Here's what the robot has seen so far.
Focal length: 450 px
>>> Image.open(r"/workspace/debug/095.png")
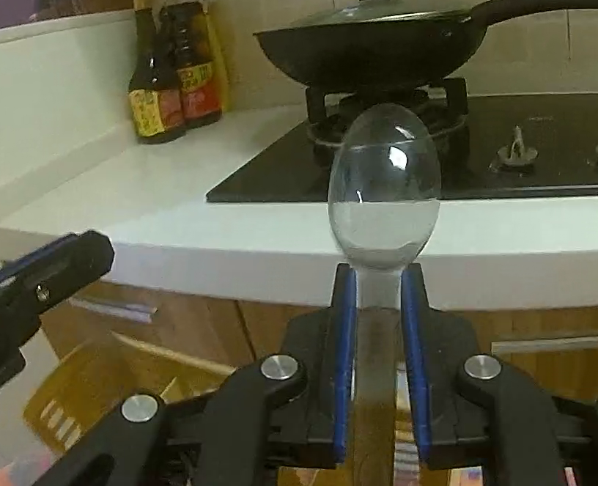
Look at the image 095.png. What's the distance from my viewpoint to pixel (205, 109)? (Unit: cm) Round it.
84 centimeters, roughly.
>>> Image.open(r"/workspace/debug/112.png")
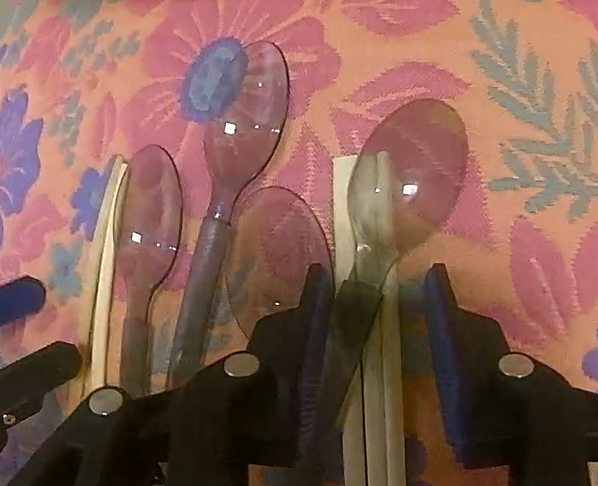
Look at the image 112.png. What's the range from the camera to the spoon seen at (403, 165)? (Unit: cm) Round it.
It's 14 centimeters away.
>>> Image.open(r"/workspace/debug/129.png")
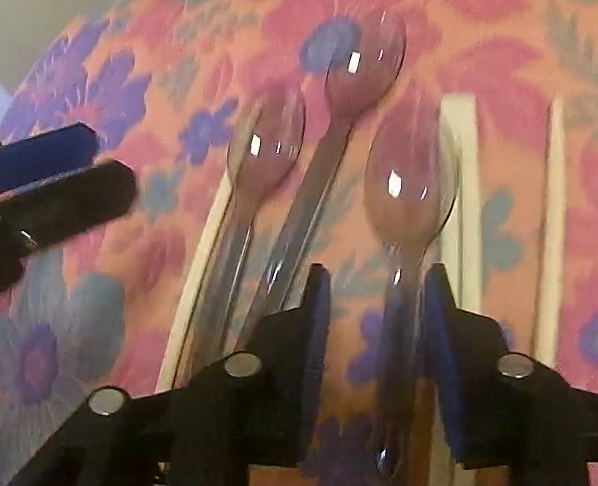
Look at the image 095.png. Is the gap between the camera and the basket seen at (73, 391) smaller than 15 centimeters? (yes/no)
no
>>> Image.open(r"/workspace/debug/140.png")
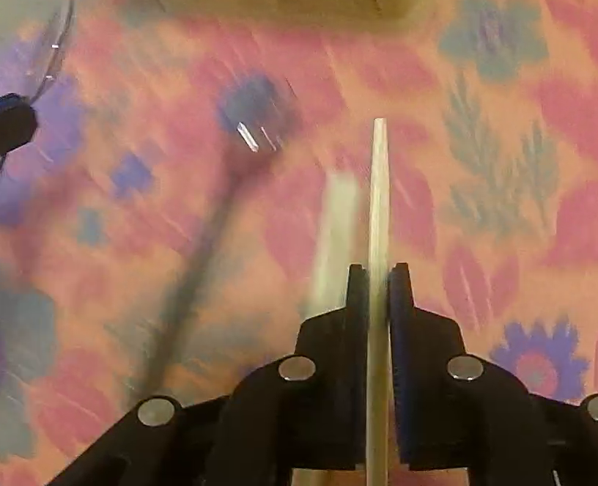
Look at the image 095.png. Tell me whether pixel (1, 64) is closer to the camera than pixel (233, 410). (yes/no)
no
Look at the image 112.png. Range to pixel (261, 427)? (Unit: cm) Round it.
That's 7 centimeters.
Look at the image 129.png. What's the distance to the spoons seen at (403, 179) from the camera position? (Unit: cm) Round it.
I'd say 15 centimeters.
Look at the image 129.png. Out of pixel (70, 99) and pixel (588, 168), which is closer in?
Should be pixel (588, 168).
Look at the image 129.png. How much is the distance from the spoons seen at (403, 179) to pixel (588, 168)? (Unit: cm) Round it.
About 7 centimeters.
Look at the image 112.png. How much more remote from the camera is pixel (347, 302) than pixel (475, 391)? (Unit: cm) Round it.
Close to 6 centimeters.
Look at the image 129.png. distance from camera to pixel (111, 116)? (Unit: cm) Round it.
Somewhere near 25 centimeters.
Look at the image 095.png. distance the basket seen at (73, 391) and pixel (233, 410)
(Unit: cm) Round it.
Around 18 centimeters, point to point.
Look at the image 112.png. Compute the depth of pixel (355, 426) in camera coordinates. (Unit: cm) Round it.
Roughly 13 centimeters from the viewpoint.
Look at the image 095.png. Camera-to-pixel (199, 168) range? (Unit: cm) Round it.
About 59 centimeters from the camera.
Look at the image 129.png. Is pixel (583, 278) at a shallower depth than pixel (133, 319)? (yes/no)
yes
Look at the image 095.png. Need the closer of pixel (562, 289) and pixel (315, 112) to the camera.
It's pixel (562, 289).
